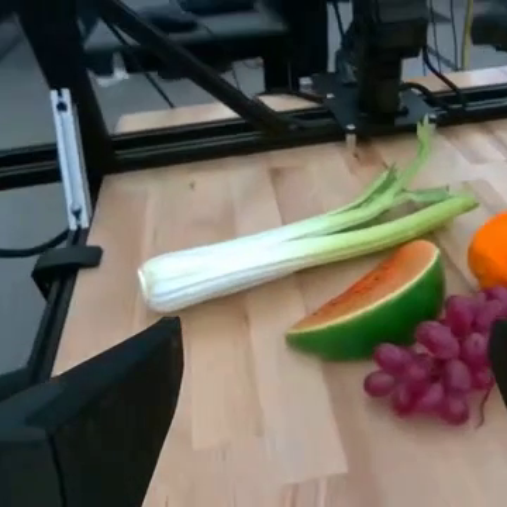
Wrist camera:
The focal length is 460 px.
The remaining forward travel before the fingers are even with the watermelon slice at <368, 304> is 18.5 cm.
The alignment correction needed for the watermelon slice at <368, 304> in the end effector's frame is 3.5 cm right and 8.5 cm down.
